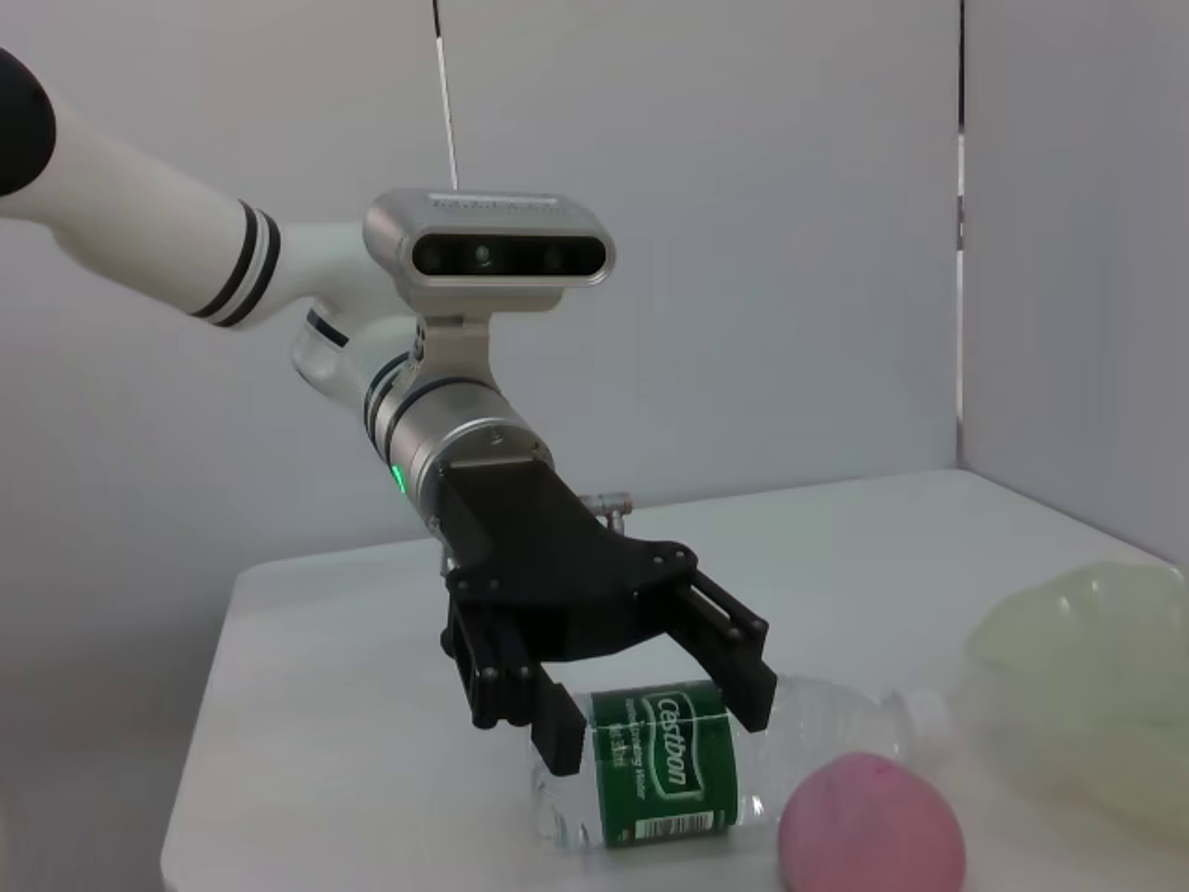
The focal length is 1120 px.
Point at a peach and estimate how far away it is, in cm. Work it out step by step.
Pixel: (872, 826)
Edge pixels: (781, 822), (957, 822)
Size in the image = 957 - 781 = 176 px
Actual size ≈ 6.5 cm
Distance from the camera = focal length · actual size / size in the image = 1120 · 6.5 / 176 = 41.4 cm
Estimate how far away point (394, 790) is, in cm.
51.8
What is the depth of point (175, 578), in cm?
84.2
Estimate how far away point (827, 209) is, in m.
0.883
